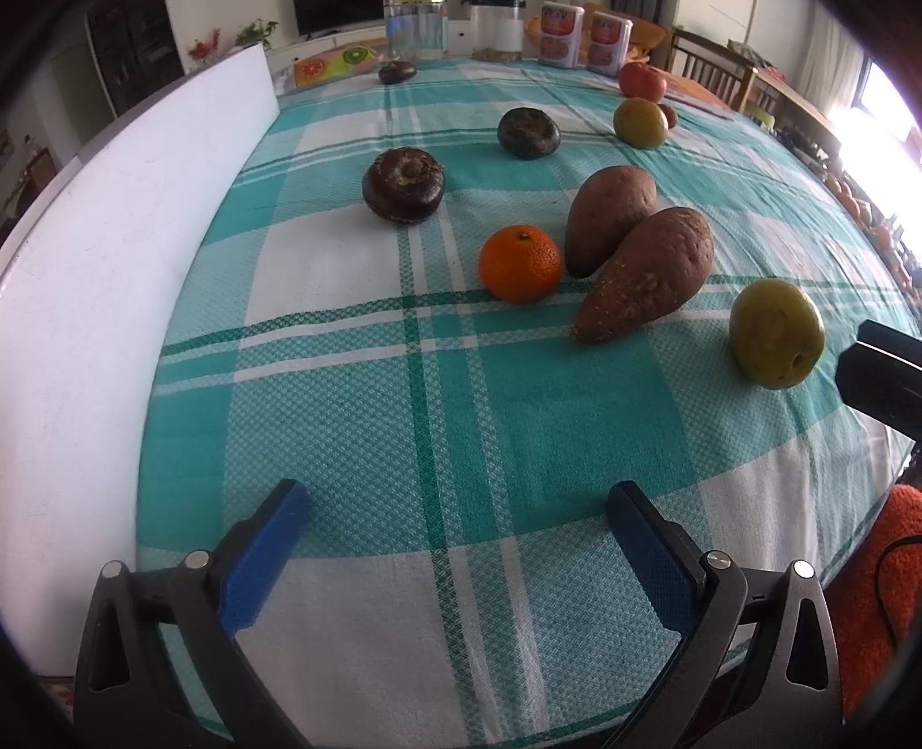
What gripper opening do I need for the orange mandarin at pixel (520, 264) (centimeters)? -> 3.4cm
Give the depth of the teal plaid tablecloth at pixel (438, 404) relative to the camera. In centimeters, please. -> It's 12.5cm away.
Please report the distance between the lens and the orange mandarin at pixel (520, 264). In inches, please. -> Its depth is about 5.1in.
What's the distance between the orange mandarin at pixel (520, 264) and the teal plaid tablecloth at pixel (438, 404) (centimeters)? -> I'd say 6.1cm.
